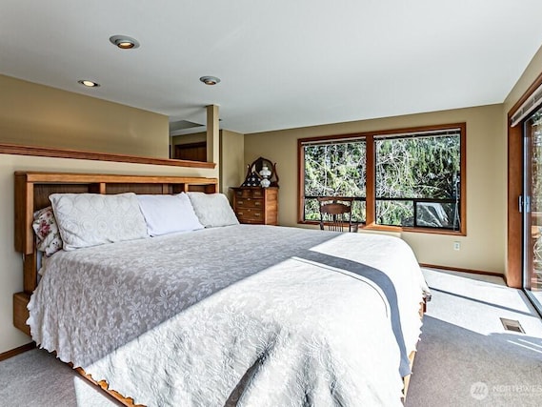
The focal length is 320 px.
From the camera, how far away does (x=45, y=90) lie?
131 inches

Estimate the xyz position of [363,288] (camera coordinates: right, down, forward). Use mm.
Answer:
(400, 369, 1423)

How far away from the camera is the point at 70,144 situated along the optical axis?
3.52 m

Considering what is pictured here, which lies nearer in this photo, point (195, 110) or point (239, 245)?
point (239, 245)

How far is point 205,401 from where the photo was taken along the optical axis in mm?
1284

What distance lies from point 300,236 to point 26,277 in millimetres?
2124

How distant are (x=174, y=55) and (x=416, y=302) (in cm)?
258

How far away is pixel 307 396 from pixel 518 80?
3.79 meters

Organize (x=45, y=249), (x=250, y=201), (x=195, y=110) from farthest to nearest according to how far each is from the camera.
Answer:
1. (x=250, y=201)
2. (x=195, y=110)
3. (x=45, y=249)

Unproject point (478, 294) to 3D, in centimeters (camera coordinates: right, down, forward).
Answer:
(225, 98, 361)

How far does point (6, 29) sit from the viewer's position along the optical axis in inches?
84.9

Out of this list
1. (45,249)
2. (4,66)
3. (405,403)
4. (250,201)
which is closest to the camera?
(405,403)

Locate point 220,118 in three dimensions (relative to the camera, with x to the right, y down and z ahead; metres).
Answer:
(-0.78, -1.31, 4.96)

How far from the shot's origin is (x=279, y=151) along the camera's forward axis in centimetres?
612

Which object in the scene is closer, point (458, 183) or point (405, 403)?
point (405, 403)

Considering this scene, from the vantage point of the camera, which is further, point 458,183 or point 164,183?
point 458,183

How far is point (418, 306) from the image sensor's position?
2.17 m

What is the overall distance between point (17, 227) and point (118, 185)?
97 cm

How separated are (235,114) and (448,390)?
4.01 m

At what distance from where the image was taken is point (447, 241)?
4696mm

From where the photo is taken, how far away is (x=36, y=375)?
2.03 meters

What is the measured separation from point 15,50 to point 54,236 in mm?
1556

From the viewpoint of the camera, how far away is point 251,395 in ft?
3.58
